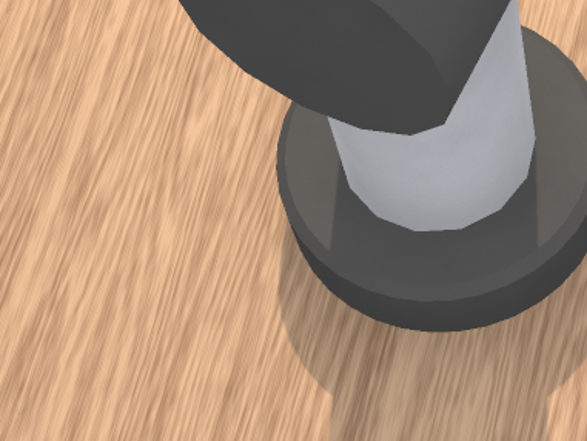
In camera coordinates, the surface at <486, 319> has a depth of 70 cm.
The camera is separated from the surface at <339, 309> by 72 cm.
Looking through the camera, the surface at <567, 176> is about 69 cm away.
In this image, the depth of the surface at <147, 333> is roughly 73 cm.
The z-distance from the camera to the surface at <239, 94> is 76 cm.
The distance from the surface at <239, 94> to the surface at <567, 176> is 14 cm.
